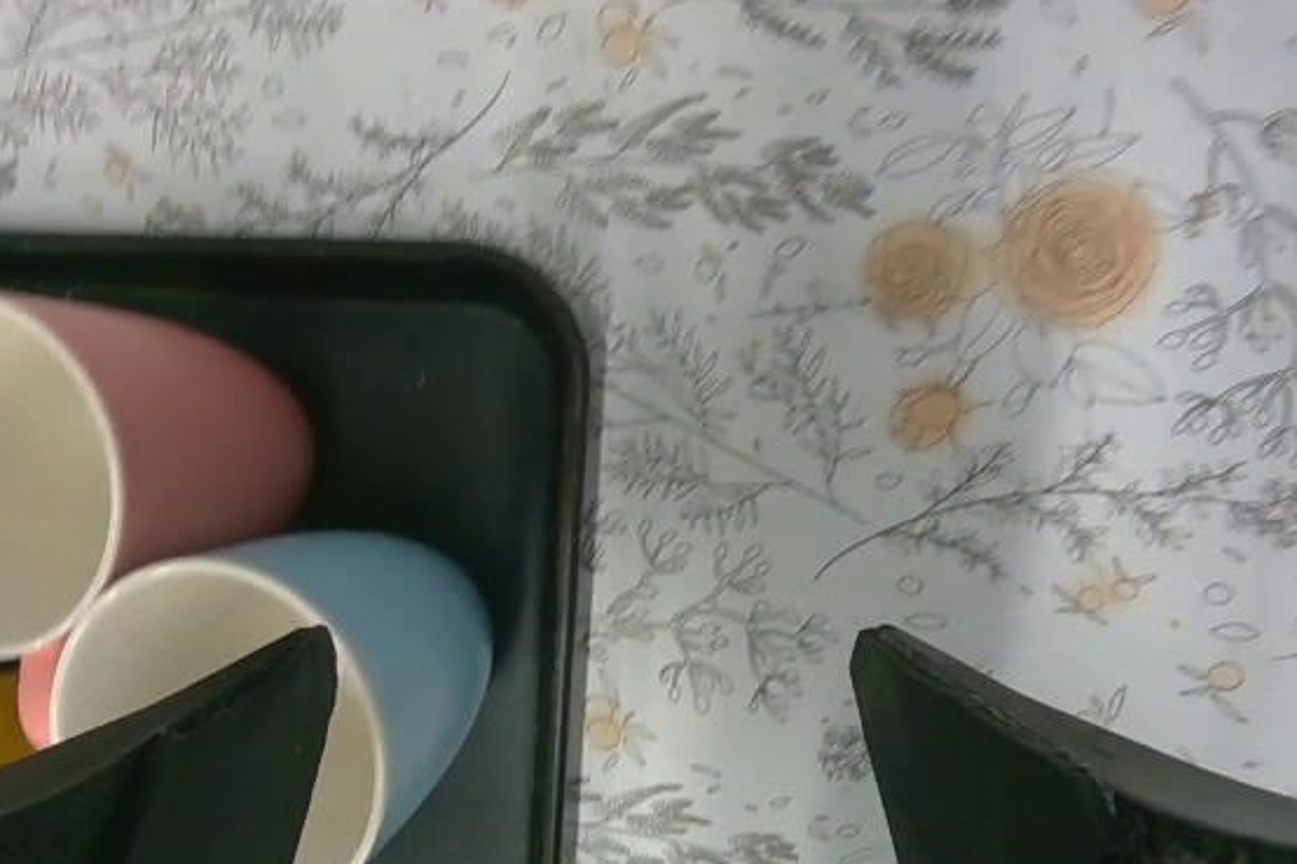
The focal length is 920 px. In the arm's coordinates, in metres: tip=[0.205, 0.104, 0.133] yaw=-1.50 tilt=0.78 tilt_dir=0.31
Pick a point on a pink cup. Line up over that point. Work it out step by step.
Pink cup: at (190, 436)
Spot straight below the gripper: (698, 542)
Offset right in the picture ≈ -0.110 m
Offset up in the picture ≈ 0.033 m
Picture right, in the arm's axes = (cos(yaw), sin(yaw)) = (cos(-1.50), sin(-1.50)) = (0.071, -0.997)
Picture up, in the arm's axes = (-sin(yaw), cos(yaw)) = (0.997, 0.071)
Move = offset right · picture right + offset up · picture up = -0.110 · (0.071, -0.997) + 0.033 · (0.997, 0.071) = (0.025, 0.112) m
New position = tip + move = (0.205, 0.104) + (0.025, 0.112) = (0.230, 0.216) m
Distance to move = √(0.025² + 0.112²) = 0.115 m
Lined up before the move (within 0.02 m)? 0.115 ≥ 0.02, so no
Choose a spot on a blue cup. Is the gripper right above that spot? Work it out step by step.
Blue cup: at (406, 635)
Spot straight below the gripper: (698, 542)
Offset right in the picture ≈ -0.054 m
Offset up in the picture ≈ -0.012 m
Picture right, in the arm's axes = (cos(yaw), sin(yaw)) = (cos(-1.50), sin(-1.50)) = (0.071, -0.997)
Picture up, in the arm's axes = (-sin(yaw), cos(yaw)) = (0.997, 0.071)
Move = offset right · picture right + offset up · picture up = -0.054 · (0.071, -0.997) + (-0.012) · (0.997, 0.071) = (-0.016, 0.053) m
New position = tip + move = (0.205, 0.104) + (-0.016, 0.053) = (0.189, 0.157) m
Distance to move = √((-0.016)² + 0.053²) = 0.055 m
Lined up (within 0.02 m)? 0.055 ≥ 0.02, so no
